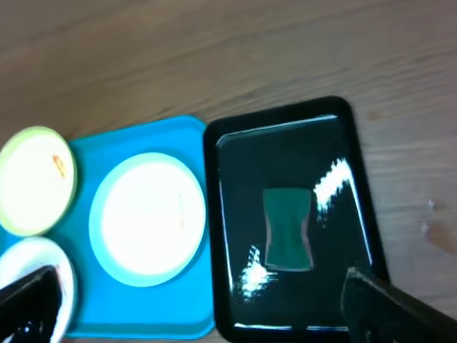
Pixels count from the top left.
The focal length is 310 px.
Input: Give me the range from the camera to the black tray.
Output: 408 millimetres
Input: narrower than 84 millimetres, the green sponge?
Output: yes
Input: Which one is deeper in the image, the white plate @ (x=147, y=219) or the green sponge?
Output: the white plate
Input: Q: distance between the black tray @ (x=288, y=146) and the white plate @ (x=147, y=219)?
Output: 225 millimetres
